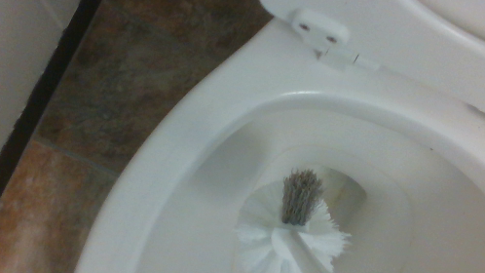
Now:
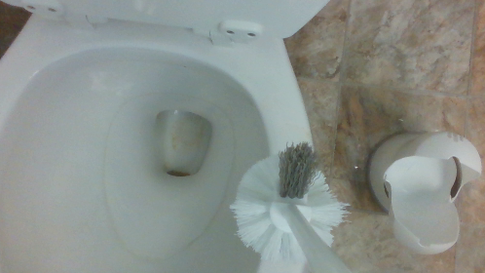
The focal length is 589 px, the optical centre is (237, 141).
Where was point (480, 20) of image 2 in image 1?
out of view
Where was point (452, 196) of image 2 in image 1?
out of view
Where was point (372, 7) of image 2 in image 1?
out of view
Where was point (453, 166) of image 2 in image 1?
out of view
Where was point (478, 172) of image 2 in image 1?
out of view
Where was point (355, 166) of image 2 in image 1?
out of view
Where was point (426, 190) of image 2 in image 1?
out of view
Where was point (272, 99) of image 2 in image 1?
out of view
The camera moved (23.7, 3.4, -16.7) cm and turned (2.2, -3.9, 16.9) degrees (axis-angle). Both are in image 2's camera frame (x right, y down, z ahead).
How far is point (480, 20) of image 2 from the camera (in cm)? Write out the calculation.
Match in image 1: out of view, so can't triangulate
Estimated depth ≈ 95.0 cm
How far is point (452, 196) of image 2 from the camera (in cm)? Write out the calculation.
Match in image 1: out of view, so can't triangulate
Estimated depth ≈ 84.8 cm
